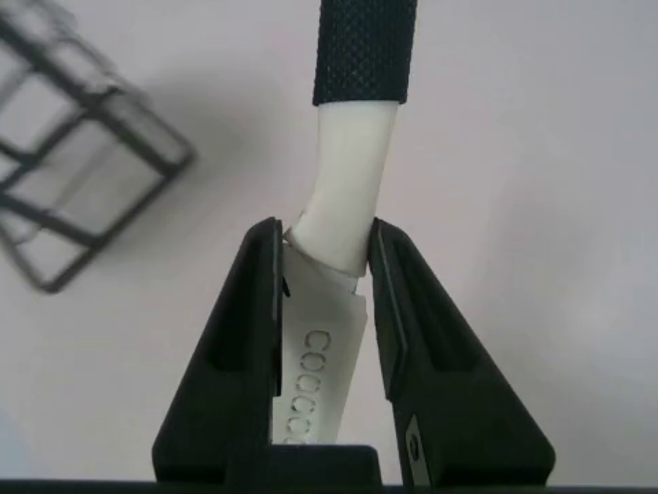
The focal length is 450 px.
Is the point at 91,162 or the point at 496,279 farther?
the point at 91,162

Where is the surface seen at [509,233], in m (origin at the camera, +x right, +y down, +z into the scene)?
(0.119, -0.009, 0.308)

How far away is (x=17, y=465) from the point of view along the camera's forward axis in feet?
0.898

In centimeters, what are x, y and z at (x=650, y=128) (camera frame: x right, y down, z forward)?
(22.6, -8.4, 33.4)

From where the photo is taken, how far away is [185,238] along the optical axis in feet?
1.095

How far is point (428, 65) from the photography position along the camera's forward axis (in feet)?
1.269

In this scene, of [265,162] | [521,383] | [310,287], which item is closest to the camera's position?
[310,287]

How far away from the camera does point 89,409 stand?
28.4 centimetres

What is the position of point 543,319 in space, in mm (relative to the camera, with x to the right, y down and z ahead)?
(128, 43, 281)

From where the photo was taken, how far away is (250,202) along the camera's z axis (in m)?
0.342

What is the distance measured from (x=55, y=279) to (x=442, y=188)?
29.9 centimetres

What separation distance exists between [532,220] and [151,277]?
0.269 meters

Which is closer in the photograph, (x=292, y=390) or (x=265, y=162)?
(x=292, y=390)

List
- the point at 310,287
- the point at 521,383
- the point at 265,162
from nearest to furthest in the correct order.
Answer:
the point at 310,287, the point at 521,383, the point at 265,162

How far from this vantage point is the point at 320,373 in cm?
13.6

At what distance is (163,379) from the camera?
0.287 m

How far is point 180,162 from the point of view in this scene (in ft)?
1.202

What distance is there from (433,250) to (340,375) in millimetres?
187

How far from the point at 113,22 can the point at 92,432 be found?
1.409 feet

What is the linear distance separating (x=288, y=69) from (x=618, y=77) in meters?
0.263

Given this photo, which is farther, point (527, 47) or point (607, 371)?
point (527, 47)

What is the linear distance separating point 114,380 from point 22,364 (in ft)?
0.250

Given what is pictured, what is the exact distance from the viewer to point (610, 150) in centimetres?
32.9
